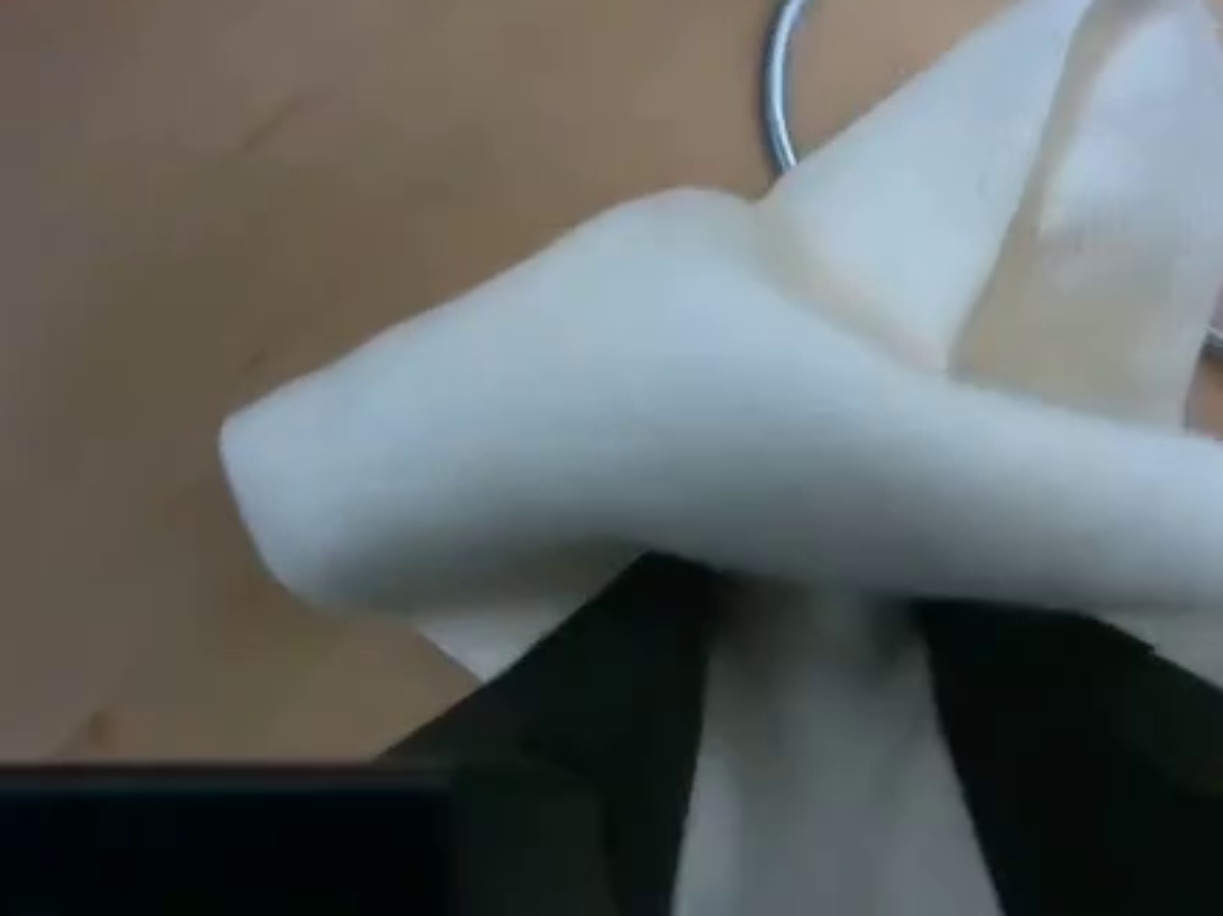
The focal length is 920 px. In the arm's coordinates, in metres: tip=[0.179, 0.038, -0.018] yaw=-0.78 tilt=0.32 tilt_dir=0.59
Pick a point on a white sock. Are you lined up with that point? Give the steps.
White sock: at (806, 675)
Where the gripper would land: (816, 572)
Gap right in the picture ≈ -0.002 m
Gap up in the picture ≈ -0.011 m
Picture right, in the arm's axes = (cos(yaw), sin(yaw)) = (cos(-0.78), sin(-0.78)) = (0.711, -0.703)
Picture up, in the arm's axes = (-sin(yaw), cos(yaw)) = (0.703, 0.711)
Move = gap right × picture right + gap up × picture up = -0.002 × (0.711, -0.703) + (-0.011) × (0.703, 0.711) = (-0.009, -0.006) m
Goal = tip + move = (0.179, 0.038) + (-0.009, -0.006) = (0.170, 0.032) m
Distance to move = √((-0.009)² + (-0.006)²) = 0.011 m
Lined up (within 0.02 m)? 0.011 < 0.02, so yes
